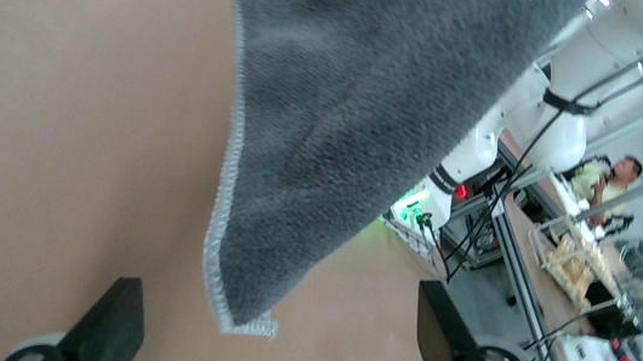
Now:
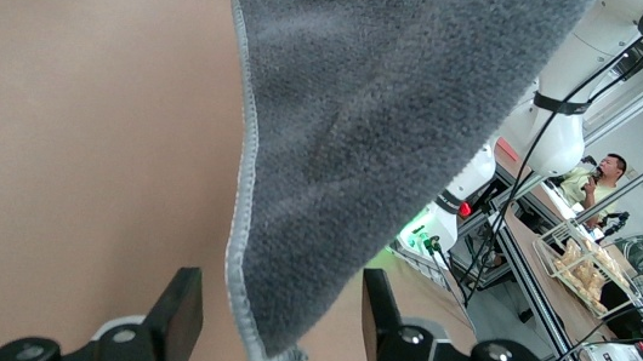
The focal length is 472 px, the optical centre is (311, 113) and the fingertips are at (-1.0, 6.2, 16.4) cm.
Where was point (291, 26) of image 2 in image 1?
[283, 36]
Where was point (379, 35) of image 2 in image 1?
[358, 57]
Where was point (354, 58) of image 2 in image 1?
[335, 75]
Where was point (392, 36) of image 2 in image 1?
[368, 60]
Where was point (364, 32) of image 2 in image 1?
[346, 51]
